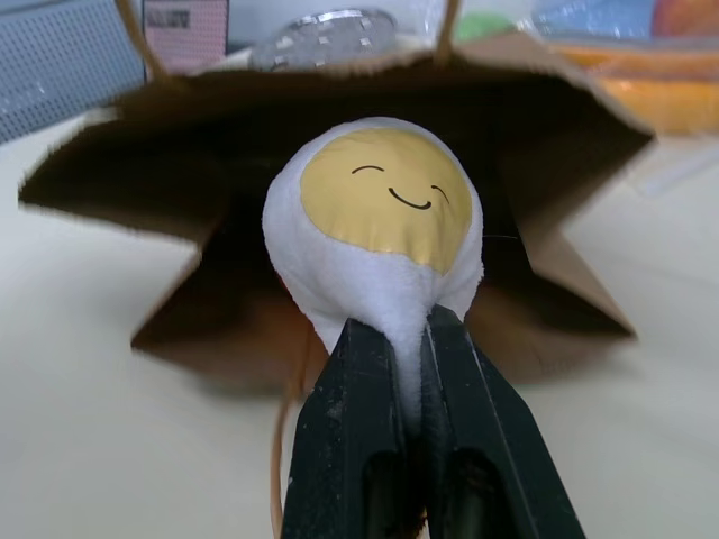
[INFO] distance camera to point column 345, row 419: 61 millimetres.
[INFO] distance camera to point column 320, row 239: 93 millimetres.
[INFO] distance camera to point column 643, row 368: 185 millimetres.
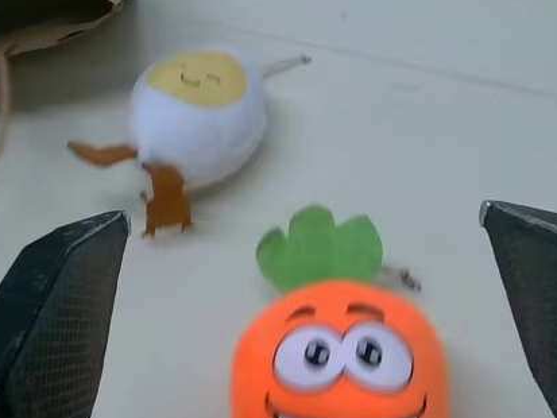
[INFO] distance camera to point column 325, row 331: 152 millimetres.
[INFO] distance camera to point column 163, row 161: 220 millimetres.
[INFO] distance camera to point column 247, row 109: 240 millimetres.
